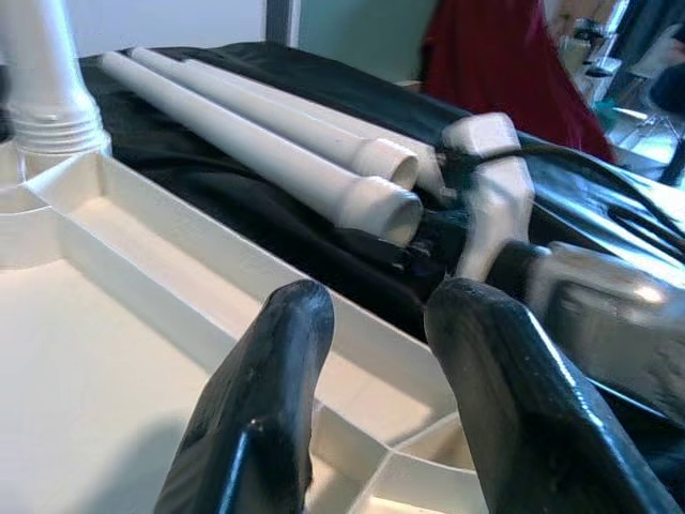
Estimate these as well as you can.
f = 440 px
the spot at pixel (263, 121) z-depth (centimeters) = 41.7
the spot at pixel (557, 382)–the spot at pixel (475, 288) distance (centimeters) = 3.0
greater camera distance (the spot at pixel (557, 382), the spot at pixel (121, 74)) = spot at pixel (121, 74)
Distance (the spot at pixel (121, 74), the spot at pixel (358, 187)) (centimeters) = 34.4
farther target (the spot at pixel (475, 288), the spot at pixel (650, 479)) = spot at pixel (475, 288)
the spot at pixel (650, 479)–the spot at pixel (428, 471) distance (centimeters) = 11.7
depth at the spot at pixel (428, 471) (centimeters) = 16.0
